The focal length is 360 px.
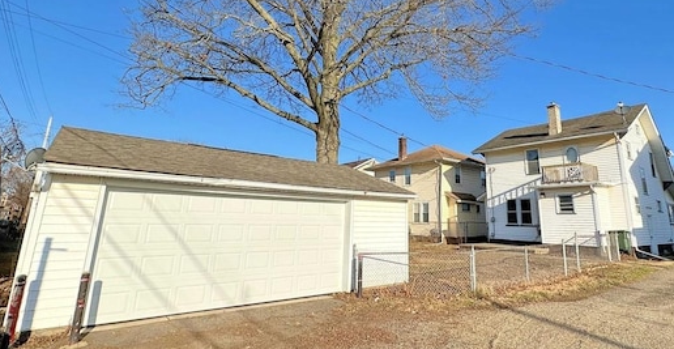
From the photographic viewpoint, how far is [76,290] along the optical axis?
217 inches

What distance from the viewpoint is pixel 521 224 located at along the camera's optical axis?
2066 centimetres

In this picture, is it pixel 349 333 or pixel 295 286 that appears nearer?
pixel 349 333

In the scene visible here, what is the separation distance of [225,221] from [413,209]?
21.7m

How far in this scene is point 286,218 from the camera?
767 cm

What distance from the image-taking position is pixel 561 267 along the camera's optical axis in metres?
11.9

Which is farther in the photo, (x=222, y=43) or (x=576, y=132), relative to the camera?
(x=576, y=132)

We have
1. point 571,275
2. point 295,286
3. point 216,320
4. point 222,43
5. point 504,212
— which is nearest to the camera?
point 216,320

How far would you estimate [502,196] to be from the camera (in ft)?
72.2

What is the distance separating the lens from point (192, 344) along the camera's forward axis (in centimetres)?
498

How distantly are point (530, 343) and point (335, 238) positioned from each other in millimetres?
4416

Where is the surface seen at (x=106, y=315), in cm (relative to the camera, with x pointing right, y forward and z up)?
(-352, 574, -216)

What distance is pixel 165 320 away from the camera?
601 cm

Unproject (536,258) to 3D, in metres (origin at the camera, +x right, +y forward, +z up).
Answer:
(7.97, 14.35, -3.34)

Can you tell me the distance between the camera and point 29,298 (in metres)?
5.19

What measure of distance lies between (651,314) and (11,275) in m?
15.6

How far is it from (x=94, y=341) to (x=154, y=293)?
1180 mm

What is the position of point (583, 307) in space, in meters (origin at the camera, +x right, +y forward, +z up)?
(4.83, 7.03, -2.61)

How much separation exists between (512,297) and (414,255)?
8.16m

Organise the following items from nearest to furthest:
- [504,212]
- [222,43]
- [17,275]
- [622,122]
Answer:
[17,275]
[222,43]
[622,122]
[504,212]

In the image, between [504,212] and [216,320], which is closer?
[216,320]

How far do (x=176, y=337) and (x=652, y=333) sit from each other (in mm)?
6932

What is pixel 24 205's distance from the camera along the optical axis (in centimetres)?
2295
